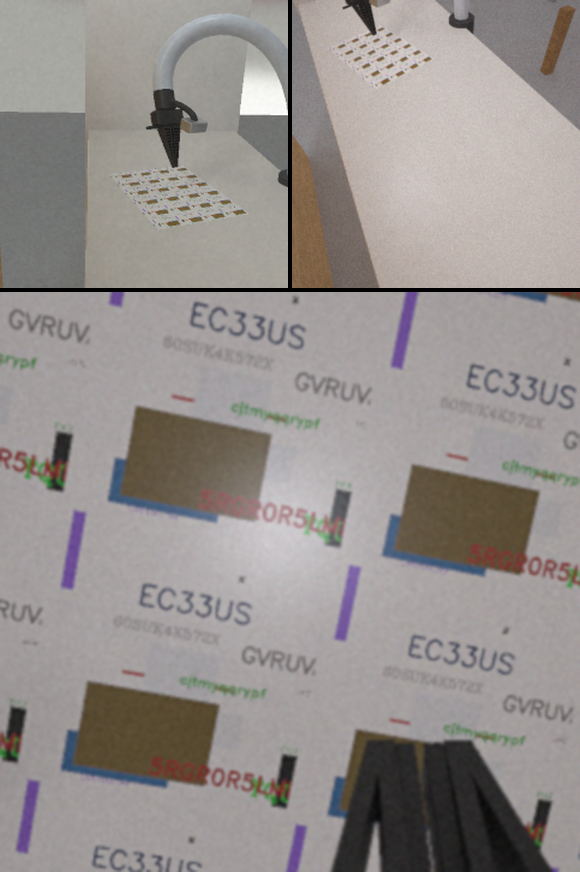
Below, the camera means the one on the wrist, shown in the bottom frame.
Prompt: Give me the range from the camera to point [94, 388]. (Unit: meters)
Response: It's 0.147 meters away.

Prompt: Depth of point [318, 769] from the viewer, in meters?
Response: Maybe 0.155 meters.

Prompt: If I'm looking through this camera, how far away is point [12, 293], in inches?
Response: Somewhere near 5.7 inches.

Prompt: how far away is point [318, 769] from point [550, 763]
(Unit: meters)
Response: Straight line: 0.046 meters.

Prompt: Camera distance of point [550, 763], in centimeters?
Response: 15.6 centimeters from the camera.

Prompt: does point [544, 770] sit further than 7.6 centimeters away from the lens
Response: yes

